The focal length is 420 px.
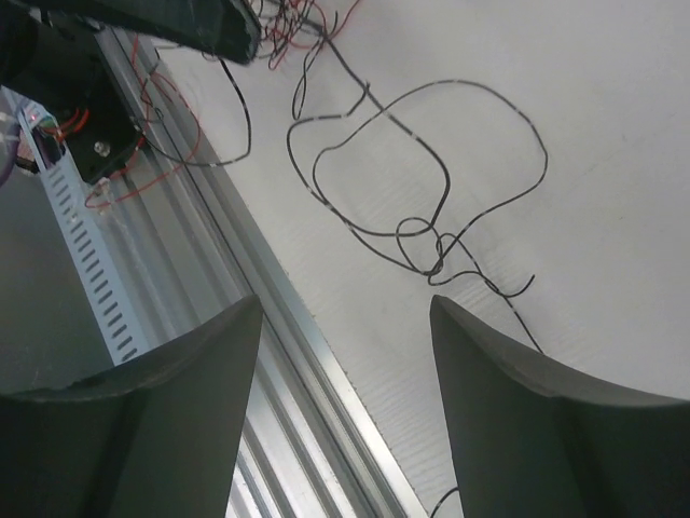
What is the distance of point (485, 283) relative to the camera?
0.853 feet

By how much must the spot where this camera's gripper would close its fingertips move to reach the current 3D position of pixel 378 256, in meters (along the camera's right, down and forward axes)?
(0.023, -0.023, 0.135)

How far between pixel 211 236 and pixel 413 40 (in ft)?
0.688

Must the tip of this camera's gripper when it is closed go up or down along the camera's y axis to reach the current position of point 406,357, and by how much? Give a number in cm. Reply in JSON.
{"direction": "down", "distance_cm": 4.2}

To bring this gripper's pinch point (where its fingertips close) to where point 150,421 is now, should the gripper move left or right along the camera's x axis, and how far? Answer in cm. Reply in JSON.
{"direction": "left", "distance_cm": 3.1}

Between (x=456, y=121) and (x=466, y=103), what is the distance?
0.046 feet

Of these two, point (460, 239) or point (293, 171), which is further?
point (293, 171)

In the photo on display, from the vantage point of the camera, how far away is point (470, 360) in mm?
106

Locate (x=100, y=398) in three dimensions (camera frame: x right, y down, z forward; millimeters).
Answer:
(-36, 20, 61)

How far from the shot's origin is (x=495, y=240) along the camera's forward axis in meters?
0.262

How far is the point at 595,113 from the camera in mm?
255

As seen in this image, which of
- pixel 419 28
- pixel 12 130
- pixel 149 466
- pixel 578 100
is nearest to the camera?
pixel 149 466

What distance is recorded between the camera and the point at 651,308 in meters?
0.231

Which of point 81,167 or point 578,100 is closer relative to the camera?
point 578,100

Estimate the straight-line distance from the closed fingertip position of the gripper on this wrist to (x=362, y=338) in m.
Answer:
0.134

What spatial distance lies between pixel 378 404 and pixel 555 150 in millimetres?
194

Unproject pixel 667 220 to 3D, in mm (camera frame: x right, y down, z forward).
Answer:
(181, -25, 235)

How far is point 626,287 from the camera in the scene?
23.6 cm

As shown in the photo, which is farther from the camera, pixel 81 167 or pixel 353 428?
pixel 81 167

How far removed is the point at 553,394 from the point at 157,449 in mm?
68

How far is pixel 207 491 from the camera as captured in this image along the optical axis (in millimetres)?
97

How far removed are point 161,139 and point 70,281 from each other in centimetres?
15.0

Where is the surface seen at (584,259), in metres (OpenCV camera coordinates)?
(0.140, -0.003, 0.245)

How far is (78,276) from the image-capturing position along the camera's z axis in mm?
369

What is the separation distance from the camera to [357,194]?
29.6 centimetres

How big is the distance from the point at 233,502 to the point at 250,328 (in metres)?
0.214

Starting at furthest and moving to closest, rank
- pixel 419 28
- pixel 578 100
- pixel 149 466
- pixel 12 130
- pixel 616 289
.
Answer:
pixel 12 130
pixel 419 28
pixel 578 100
pixel 616 289
pixel 149 466
